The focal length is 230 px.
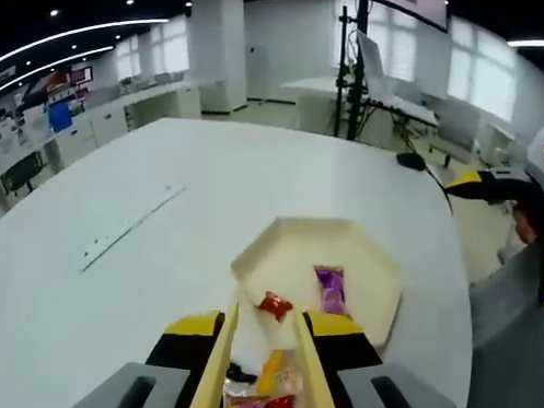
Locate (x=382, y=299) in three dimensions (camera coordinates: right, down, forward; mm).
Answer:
(142, 118, 252)

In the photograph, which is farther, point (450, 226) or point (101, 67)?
point (101, 67)

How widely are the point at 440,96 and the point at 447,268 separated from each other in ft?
15.220

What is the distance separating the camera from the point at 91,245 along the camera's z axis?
1.055 feet

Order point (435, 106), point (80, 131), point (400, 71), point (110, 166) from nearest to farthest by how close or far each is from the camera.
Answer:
1. point (110, 166)
2. point (80, 131)
3. point (435, 106)
4. point (400, 71)

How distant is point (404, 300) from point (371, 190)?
0.270 metres

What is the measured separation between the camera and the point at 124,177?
20.62 inches

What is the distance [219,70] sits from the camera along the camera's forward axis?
3.588m

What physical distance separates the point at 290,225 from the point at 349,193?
18.7 centimetres

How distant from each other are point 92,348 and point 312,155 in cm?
62.4

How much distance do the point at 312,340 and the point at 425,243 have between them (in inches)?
14.48

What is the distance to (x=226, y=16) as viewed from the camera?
3.027 meters

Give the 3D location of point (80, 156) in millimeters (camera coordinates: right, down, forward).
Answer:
(-1749, -461, 1556)

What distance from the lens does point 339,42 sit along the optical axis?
3337 mm

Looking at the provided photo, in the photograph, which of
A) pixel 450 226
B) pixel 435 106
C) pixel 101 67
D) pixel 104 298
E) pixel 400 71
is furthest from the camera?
pixel 101 67

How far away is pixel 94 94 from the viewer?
2.449 m

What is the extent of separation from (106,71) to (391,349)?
730.9 cm

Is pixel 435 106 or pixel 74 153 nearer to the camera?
pixel 74 153

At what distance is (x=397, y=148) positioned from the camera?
8.859ft

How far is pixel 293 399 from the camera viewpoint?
0.526 feet

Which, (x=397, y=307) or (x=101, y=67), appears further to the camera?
(x=101, y=67)

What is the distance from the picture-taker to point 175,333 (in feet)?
0.249

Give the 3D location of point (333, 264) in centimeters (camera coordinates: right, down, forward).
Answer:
(8.6, 8.2, 30.6)
